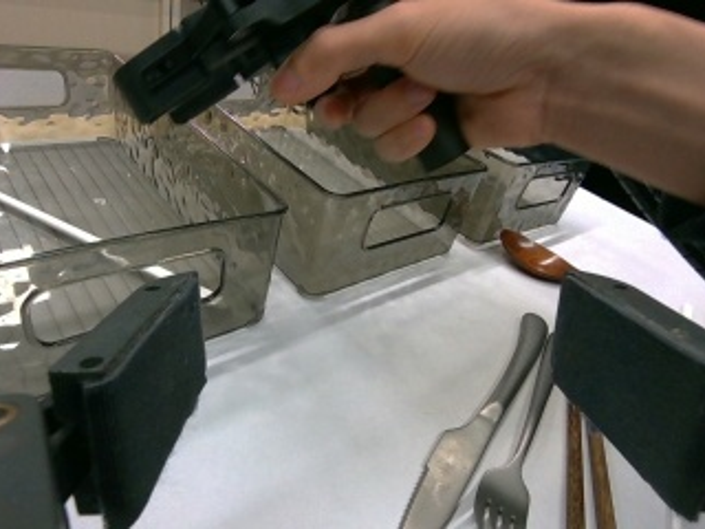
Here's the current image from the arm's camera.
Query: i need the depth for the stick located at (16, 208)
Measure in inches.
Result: 11.8 inches
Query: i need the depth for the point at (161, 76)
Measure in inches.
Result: 7.8 inches
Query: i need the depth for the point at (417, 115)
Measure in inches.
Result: 8.2 inches
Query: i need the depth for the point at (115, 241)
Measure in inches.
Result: 7.2 inches
